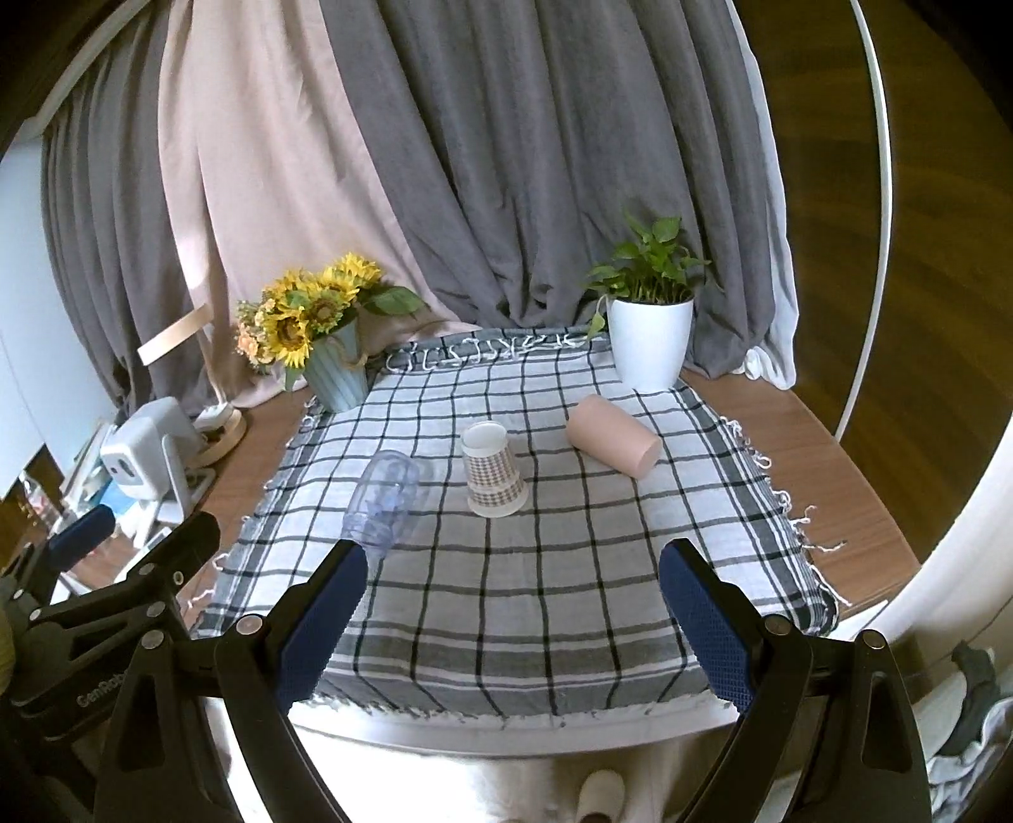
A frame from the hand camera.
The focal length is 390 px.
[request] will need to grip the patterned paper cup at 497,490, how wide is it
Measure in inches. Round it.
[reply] Roughly 2 inches.
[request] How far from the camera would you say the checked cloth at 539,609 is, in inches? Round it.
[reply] The depth is 13 inches.
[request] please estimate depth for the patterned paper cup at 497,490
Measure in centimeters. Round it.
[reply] 42 centimeters or so.
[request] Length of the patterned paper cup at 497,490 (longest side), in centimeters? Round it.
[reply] I'd say 11 centimeters.
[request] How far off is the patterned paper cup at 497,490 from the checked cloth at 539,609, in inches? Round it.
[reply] About 5 inches apart.
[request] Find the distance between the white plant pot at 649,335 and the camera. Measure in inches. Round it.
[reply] Approximately 21 inches.
